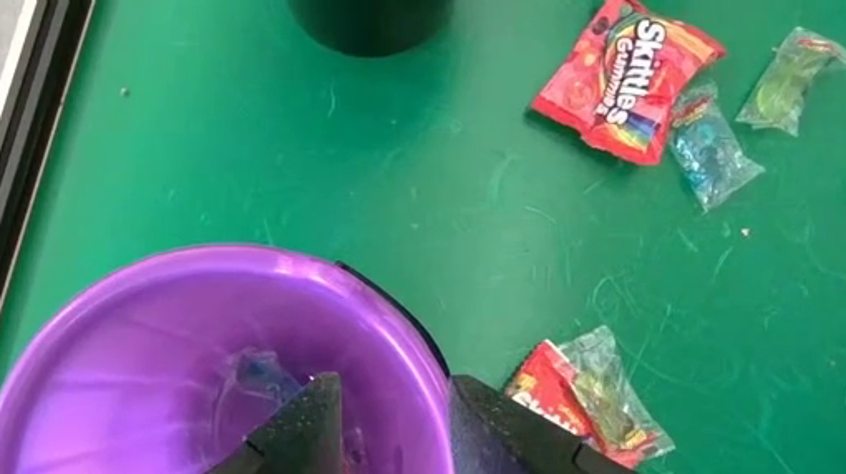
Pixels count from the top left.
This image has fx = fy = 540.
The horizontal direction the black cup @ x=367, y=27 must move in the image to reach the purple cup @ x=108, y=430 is left.
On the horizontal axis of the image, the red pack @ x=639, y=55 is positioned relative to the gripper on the right.
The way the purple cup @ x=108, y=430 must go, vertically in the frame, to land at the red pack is up.
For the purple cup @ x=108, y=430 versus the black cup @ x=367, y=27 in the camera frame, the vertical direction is down.
